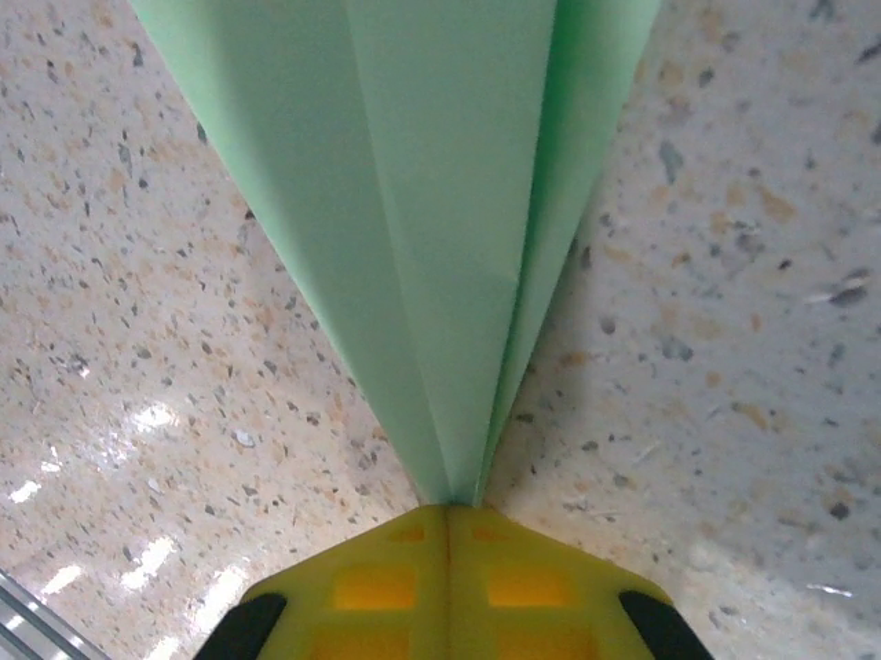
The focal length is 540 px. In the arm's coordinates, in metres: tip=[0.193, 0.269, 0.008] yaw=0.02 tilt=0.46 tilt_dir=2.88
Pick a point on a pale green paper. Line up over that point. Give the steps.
Pale green paper: pixel (410, 154)
Where the gripper would land: (453, 530)
Gap right in the image ≈ -0.003 m
Gap up in the image ≈ 0.062 m
Image right, in the arm's axes = (cos(yaw), sin(yaw)) = (cos(0.02), sin(0.02)) = (1.000, 0.020)
Image up, in the arm's axes = (-sin(yaw), cos(yaw)) = (-0.020, 1.000)
Move = gap right × image right + gap up × image up = -0.003 × (1.000, 0.020) + 0.062 × (-0.020, 1.000) = (-0.004, 0.062) m
Goal = tip + move = (0.193, 0.269) + (-0.004, 0.062) = (0.189, 0.331) m
Length of the move = √((-0.004)² + 0.062²) = 0.062 m
Already lined up (within 0.02 m)? 0.062 ≥ 0.02, so no
